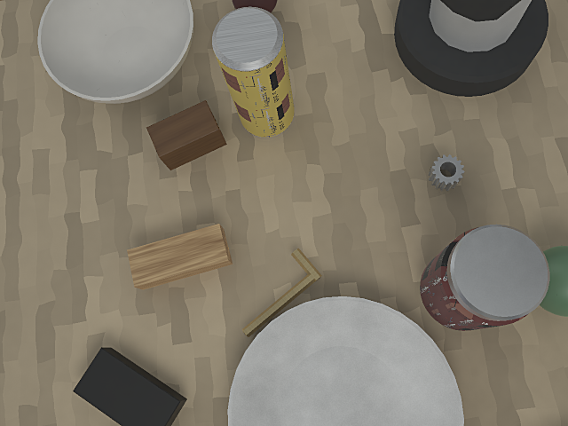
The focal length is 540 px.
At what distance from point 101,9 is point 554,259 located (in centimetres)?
48.4

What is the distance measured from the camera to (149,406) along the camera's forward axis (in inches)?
17.36

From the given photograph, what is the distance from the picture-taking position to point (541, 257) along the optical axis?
35.3cm

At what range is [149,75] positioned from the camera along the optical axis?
0.538m

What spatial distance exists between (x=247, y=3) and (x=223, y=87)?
82mm

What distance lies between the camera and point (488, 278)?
0.352m

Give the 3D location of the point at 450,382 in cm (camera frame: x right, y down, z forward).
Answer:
(13.1, 13.3, 42.5)

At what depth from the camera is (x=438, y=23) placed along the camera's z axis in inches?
18.71

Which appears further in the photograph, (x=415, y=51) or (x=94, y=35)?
(x=94, y=35)

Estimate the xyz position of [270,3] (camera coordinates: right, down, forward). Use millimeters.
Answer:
(-13, -201, 519)

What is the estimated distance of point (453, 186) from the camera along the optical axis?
1.585ft

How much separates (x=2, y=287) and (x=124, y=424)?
0.179m

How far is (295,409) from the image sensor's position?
44.9cm

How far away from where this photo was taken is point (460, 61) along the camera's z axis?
1.577 ft

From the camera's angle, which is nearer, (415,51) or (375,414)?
(375,414)

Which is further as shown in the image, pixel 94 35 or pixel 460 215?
pixel 94 35

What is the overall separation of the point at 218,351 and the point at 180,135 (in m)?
0.194
